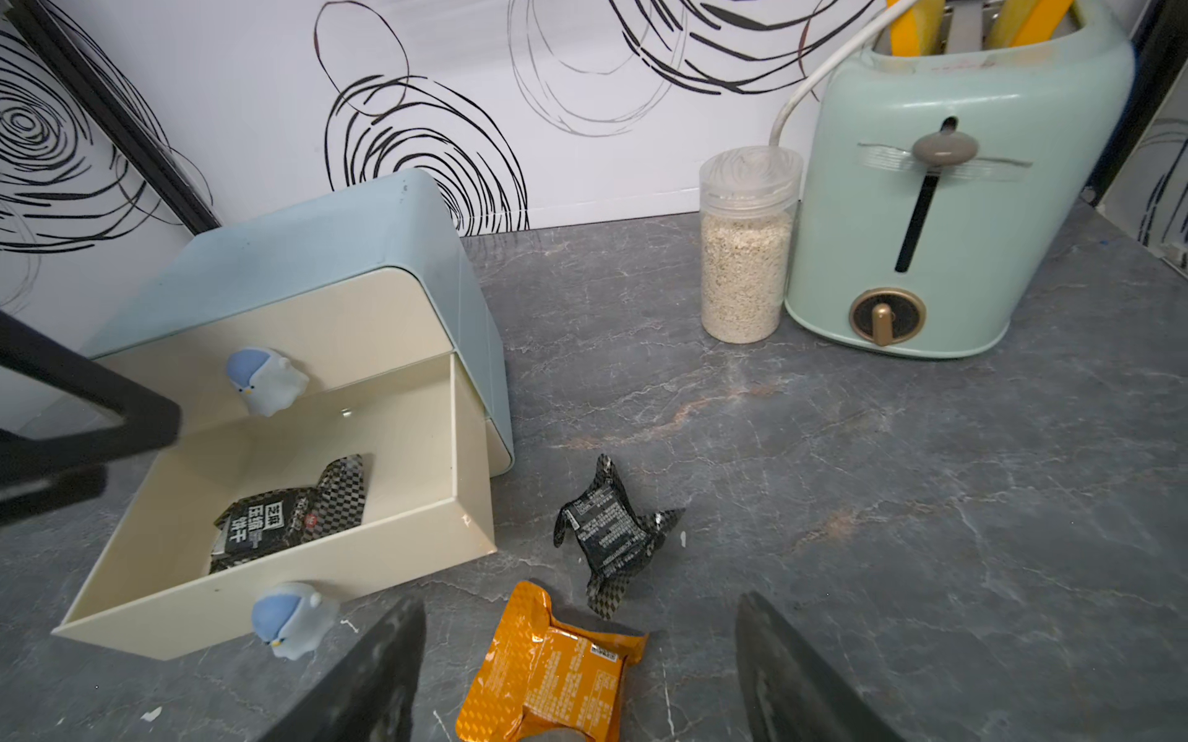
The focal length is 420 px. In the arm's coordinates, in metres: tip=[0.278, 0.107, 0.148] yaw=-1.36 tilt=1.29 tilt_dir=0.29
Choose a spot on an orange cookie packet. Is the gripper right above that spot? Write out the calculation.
Orange cookie packet: pixel (546, 684)
Where the gripper would land: (661, 728)
Error right in the picture ≈ -0.050 m
Error up in the picture ≈ 0.014 m
Picture right, in the arm's axes = (cos(yaw), sin(yaw)) = (cos(-1.36), sin(-1.36)) = (0.209, -0.978)
Picture up, in the arm's axes = (-sin(yaw), cos(yaw)) = (0.978, 0.209)
Move = error right × picture right + error up × picture up = -0.050 × (0.209, -0.978) + 0.014 × (0.978, 0.209) = (0.003, 0.052) m
New position = tip + move = (0.278, 0.107) + (0.003, 0.052) = (0.281, 0.159) m
Distance to move = √(0.003² + 0.052²) = 0.052 m
Lined up (within 0.02 m)? 0.052 ≥ 0.02, so no
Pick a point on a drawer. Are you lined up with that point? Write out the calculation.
Drawer: pixel (150, 606)
Where the gripper would land: (661, 728)
Error right in the picture ≈ -0.193 m
Error up in the picture ≈ 0.026 m
Picture right, in the arm's axes = (cos(yaw), sin(yaw)) = (cos(-1.36), sin(-1.36)) = (0.209, -0.978)
Picture up, in the arm's axes = (-sin(yaw), cos(yaw)) = (0.978, 0.209)
Move = error right × picture right + error up × picture up = -0.193 × (0.209, -0.978) + 0.026 × (0.978, 0.209) = (-0.015, 0.194) m
New position = tip + move = (0.278, 0.107) + (-0.015, 0.194) = (0.263, 0.301) m
Distance to move = √((-0.015)² + 0.194²) = 0.195 m
Lined up (within 0.02 m)? 0.195 ≥ 0.02, so no
